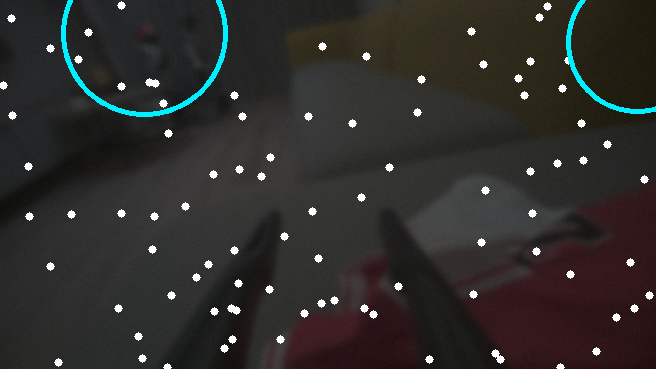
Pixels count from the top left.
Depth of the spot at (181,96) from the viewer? About 2.54 m.
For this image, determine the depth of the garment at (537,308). About 0.15 m.
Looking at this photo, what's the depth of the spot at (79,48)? About 2.25 m.
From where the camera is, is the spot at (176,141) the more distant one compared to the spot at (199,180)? Yes.
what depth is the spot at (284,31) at About 3.06 m.
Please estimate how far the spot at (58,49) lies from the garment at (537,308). About 3.41 m.
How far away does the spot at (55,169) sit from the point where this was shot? About 2.02 m.
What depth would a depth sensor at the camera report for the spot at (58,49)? About 2.04 m.
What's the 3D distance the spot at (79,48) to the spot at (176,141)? About 1.43 m.
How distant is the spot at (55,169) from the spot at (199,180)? About 1.74 m.
